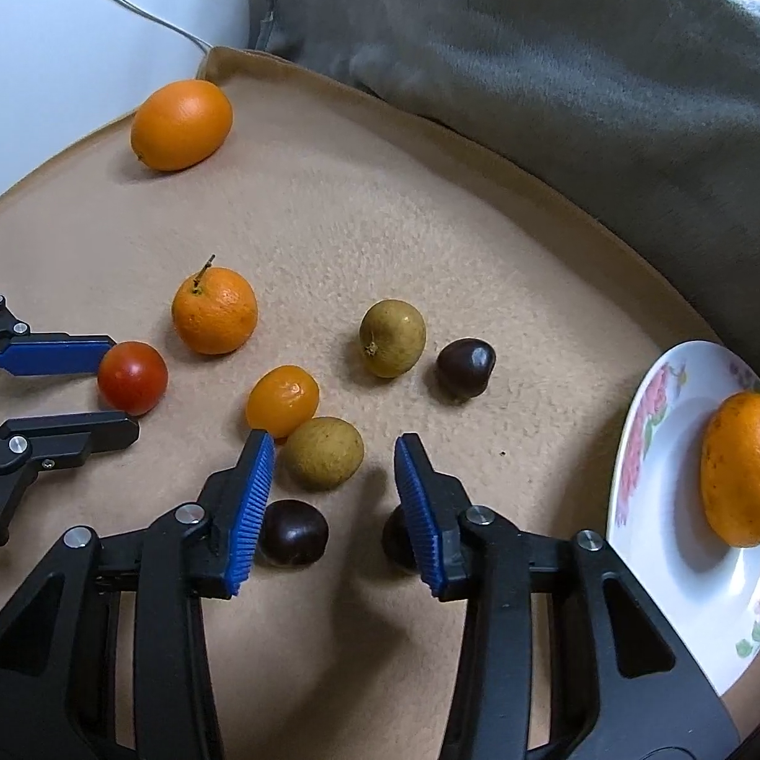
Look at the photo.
To pick up the brown-green round fruit @ (x=325, y=450), how wide is it across?
Options: 1.4 cm | 0.7 cm | 2.6 cm
2.6 cm
What's the depth to the brown-green round fruit @ (x=325, y=450)?
Options: 12.0 cm | 4.3 cm | 20.2 cm | 7.2 cm
12.0 cm
Please tell me the depth of the dark chestnut-like fruit @ (x=466, y=364) as seen from the camera.
Options: 3.9 cm | 5.9 cm | 9.0 cm | 13.5 cm
13.5 cm
